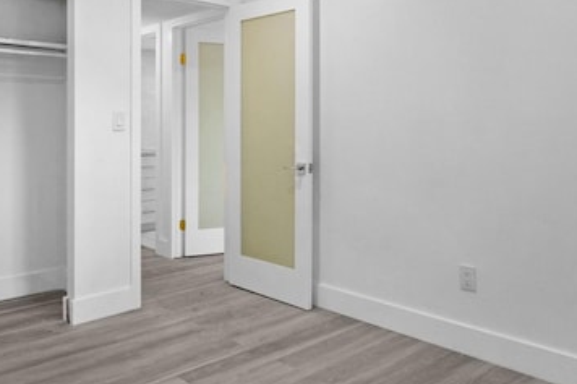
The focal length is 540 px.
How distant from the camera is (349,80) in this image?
3.58 metres

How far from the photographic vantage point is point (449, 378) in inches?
112

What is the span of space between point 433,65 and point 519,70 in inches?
18.8

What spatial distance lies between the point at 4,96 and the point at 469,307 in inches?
130

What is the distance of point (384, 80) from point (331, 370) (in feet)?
5.63

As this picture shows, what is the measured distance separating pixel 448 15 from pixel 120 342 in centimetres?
263

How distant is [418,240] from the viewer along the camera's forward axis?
3.33m

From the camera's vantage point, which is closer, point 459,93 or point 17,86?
point 459,93

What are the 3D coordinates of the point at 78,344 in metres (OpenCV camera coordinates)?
(-1.21, 0.87, 3.10)

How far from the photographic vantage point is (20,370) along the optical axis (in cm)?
273

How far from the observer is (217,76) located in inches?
209

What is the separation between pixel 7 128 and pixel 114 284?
1368 mm

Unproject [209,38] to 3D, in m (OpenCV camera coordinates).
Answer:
(-0.77, -1.50, 5.15)

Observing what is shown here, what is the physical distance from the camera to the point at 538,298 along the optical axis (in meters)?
2.88

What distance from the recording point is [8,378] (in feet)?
8.66

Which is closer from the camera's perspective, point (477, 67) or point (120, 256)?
point (477, 67)

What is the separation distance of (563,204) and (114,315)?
8.89 feet

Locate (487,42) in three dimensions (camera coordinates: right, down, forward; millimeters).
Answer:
(1043, -796, 2937)

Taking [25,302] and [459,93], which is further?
[25,302]

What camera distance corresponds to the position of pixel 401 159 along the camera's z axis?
3.37 meters

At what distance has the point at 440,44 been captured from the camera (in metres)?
3.12
